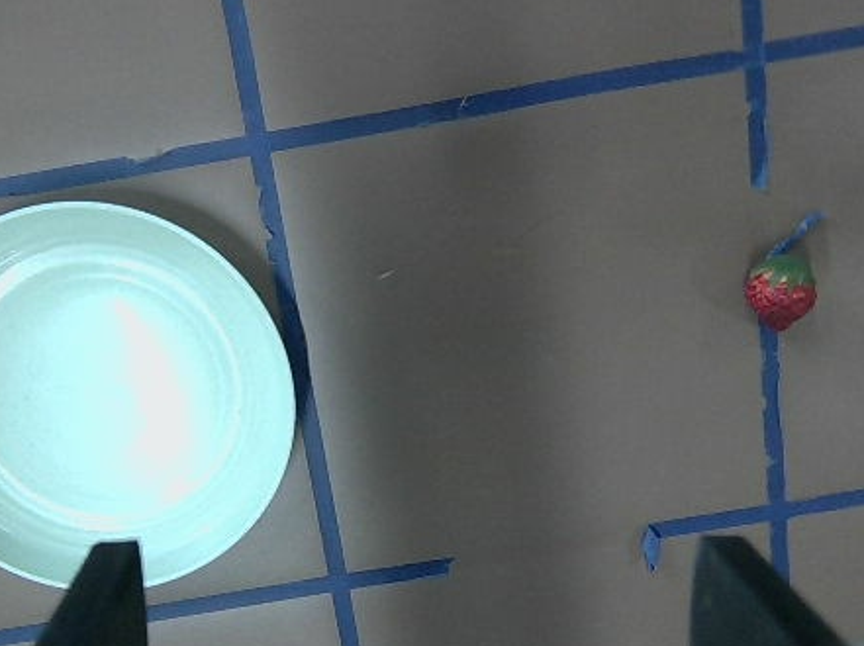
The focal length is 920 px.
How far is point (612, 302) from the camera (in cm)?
46.1
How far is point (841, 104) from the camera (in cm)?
43.8
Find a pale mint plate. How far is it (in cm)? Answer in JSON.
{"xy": [89, 374], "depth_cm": 46.0}
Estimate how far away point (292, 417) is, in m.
0.447
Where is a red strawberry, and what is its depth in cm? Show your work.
Location: (780, 294)
Edges: (762, 263), (802, 316)
Span in pixels = √((802 - 762)² + (316 - 263)²) = 66 px
Actual span ≈ 3.1 cm
Depth = focal length · actual span / span in pixels = 920 · 3.1 / 66 = 43.2 cm
